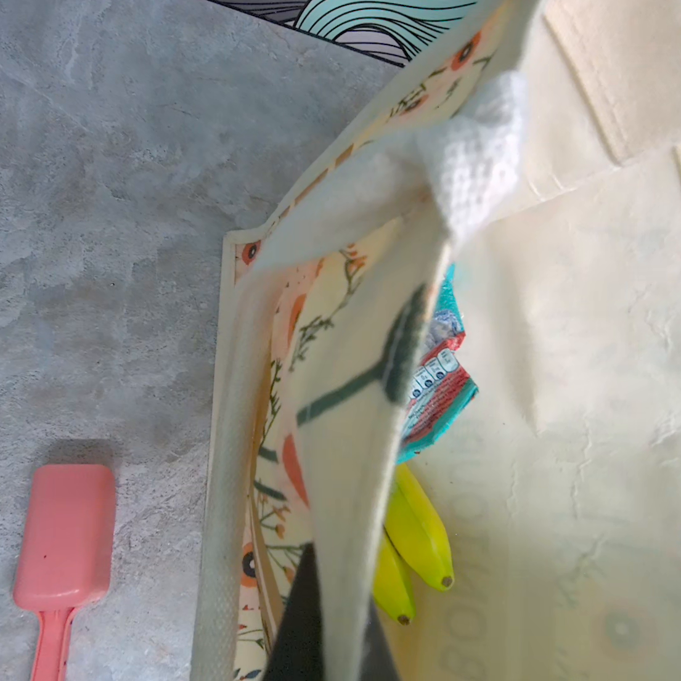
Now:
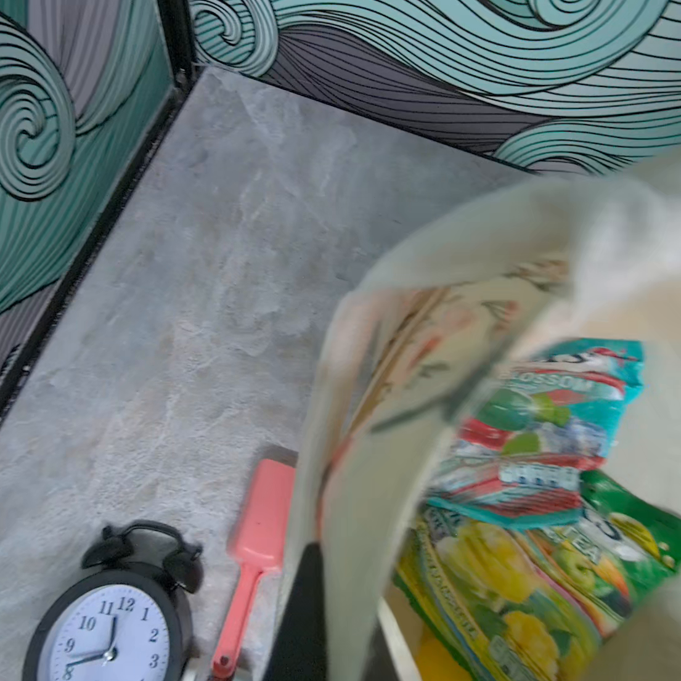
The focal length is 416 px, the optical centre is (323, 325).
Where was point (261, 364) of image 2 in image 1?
[17, 335]
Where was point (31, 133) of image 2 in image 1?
out of view
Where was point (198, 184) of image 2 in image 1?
out of view
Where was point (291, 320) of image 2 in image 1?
[54, 265]
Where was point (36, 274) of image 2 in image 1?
out of view
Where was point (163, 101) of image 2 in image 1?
out of view
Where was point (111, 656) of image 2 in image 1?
out of view
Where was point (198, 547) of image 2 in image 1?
out of view
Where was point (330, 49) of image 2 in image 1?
out of view
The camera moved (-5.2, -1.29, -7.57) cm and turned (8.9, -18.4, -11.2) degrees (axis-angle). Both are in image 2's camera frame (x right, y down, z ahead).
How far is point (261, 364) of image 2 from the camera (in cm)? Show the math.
In image 1: (17, 335)
Lens distortion: small
Corrected for the turn = (17, 335) rotated by (-8.9, 18.4, 11.2) degrees = (184, 355)
Disparity in x = 184 - 261 = -77 px
Pixels from centre = 184 - 323 = -139 px
Depth = (focal length × move right - pixels from centre × move ahead) / disparity = (416 × (-5.2) - (-139) × (-7.57)) / (-77) = (-2163.2 - 1052.23) / (-77) = -3215.43 / (-77) = 41.8 cm
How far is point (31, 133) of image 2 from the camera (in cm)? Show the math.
In image 1: out of view, so can't triangulate
Estimated depth ≈ 38.1 cm
